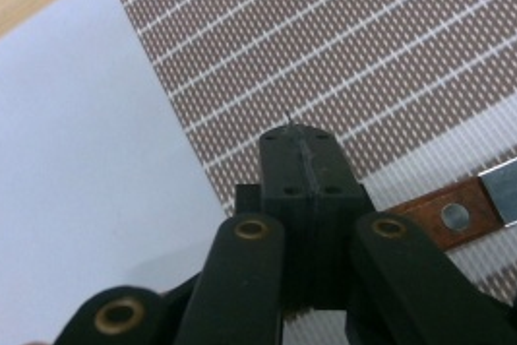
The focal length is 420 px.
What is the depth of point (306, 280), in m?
0.074
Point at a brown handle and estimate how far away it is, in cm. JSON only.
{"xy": [457, 204], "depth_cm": 10.4}
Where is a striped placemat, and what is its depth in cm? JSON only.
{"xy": [446, 28], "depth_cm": 11.5}
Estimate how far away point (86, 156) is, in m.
0.136
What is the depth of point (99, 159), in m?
0.135
